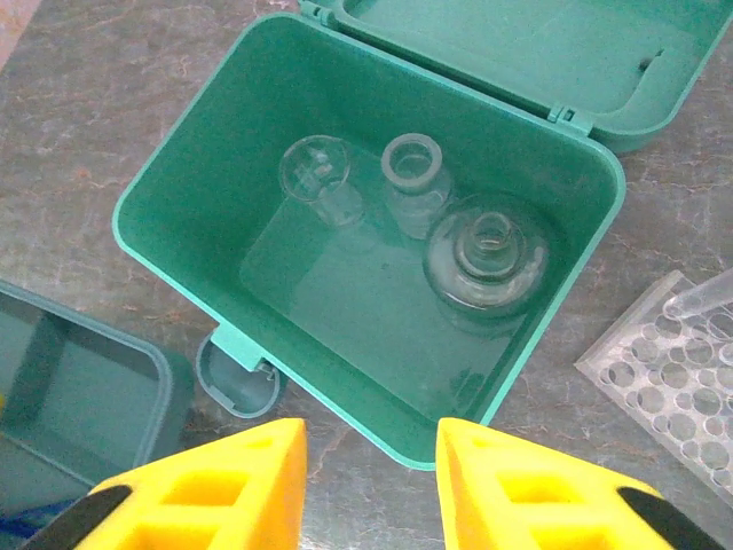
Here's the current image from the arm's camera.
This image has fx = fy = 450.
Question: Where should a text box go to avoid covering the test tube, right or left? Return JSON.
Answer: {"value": "left"}

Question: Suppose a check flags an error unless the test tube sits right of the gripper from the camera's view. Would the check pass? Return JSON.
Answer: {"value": "yes"}

